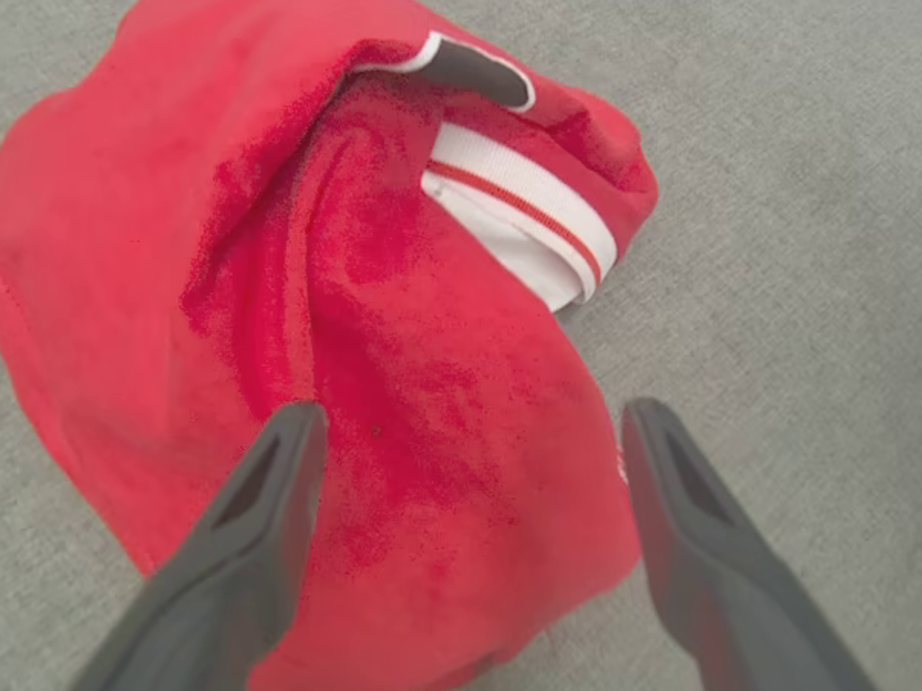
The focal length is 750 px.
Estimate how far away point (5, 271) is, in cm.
17.4
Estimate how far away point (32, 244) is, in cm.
17.0
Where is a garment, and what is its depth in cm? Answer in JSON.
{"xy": [299, 215], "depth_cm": 14.9}
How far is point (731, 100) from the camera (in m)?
0.32
